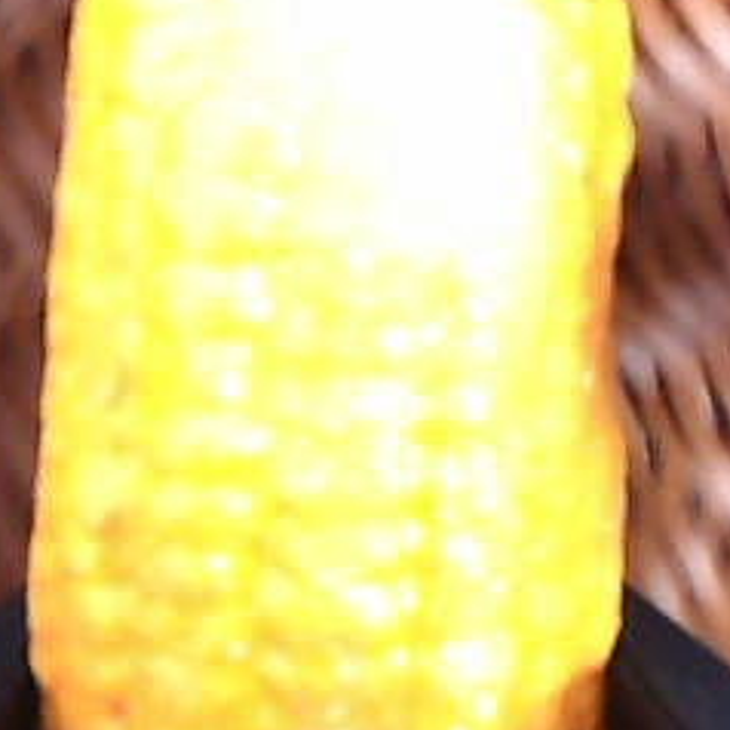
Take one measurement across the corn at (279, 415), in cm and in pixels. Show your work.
Physical size ~ 3.8 cm
Edge pixels: (41, 410), (618, 423)
Size in the image = sqrt((618 - 41)**2 + (423 - 410)**2) = 577 px
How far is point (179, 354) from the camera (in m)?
0.085
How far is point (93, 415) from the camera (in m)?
0.088
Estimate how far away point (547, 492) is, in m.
0.087
